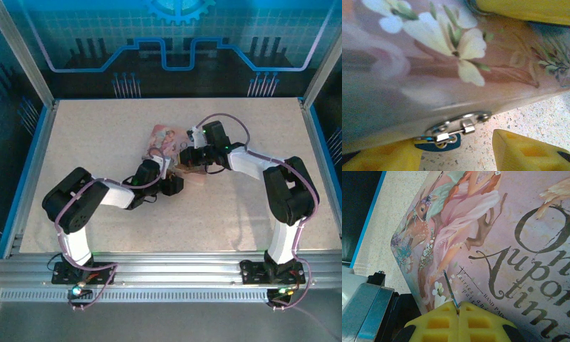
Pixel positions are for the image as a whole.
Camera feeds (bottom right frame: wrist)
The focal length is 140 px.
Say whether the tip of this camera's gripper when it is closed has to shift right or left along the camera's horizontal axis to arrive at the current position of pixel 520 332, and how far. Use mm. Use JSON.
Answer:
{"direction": "right", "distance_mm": 32}

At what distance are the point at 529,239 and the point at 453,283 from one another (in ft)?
0.181

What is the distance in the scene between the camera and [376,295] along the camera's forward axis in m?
0.092

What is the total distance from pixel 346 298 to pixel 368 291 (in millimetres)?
14

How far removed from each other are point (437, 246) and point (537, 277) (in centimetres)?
7.4

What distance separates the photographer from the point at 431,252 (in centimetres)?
11.8

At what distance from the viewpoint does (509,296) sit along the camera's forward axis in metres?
0.074

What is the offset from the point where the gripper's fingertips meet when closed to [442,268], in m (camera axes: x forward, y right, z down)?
(0.014, -0.012, -0.026)

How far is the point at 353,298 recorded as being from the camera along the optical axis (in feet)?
0.279

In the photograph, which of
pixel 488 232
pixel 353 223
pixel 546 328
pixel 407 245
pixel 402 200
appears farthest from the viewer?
pixel 353 223

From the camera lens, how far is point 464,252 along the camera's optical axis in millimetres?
96

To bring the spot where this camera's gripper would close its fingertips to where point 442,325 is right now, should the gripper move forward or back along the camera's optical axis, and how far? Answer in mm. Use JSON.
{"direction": "back", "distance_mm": 20}

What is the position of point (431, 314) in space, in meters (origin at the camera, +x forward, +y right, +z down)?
(0.074, -0.013, 0.030)

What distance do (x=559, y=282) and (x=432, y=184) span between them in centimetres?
13.2

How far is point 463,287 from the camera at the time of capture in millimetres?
92

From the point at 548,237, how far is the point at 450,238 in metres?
0.063

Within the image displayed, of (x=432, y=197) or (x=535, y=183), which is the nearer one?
(x=535, y=183)

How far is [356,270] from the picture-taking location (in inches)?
20.01

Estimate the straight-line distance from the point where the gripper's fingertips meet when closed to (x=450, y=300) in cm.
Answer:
1.0

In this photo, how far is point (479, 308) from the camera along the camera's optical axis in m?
0.080

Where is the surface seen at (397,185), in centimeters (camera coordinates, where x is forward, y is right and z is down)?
(40.5, -17.2, -21.2)

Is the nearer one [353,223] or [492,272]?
[492,272]

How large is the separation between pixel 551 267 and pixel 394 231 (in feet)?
1.221

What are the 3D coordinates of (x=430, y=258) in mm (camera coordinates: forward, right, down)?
(118, -22, 0)

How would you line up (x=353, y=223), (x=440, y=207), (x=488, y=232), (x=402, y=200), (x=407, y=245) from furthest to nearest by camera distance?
(x=353, y=223)
(x=402, y=200)
(x=407, y=245)
(x=440, y=207)
(x=488, y=232)

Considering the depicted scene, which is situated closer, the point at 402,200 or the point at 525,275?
the point at 525,275

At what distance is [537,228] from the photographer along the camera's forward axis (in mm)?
74
